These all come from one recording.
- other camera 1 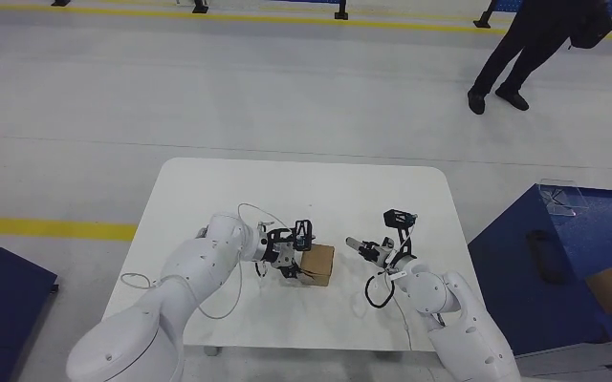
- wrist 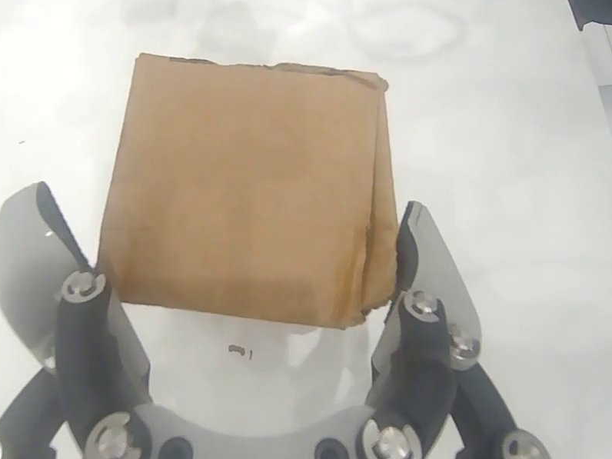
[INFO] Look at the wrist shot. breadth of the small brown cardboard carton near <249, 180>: 8.5 cm.
